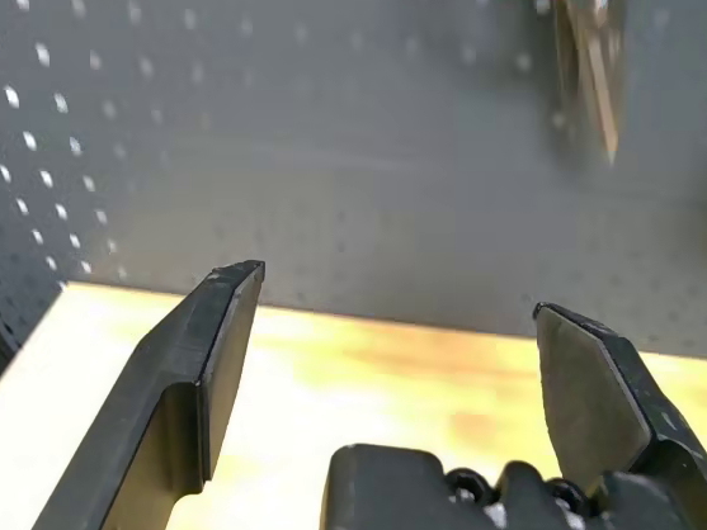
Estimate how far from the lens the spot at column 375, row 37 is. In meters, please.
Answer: approx. 0.20 m
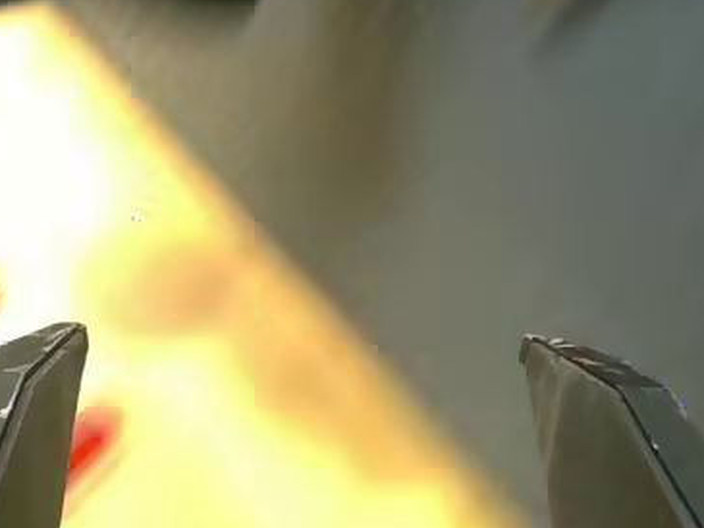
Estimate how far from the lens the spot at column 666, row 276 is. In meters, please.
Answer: approx. 0.27 m
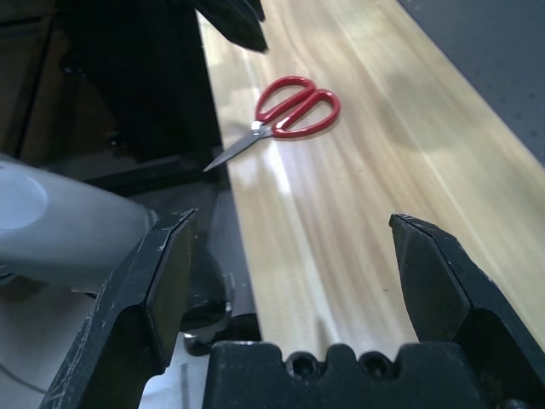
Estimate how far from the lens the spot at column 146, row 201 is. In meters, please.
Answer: approx. 1.06 m
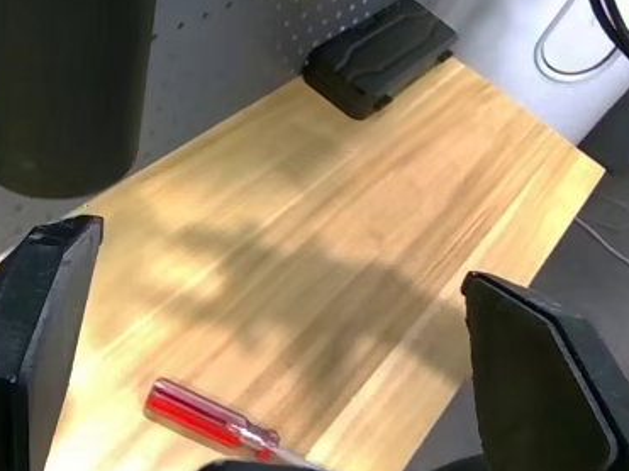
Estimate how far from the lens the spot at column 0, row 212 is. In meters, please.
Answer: approx. 0.38 m
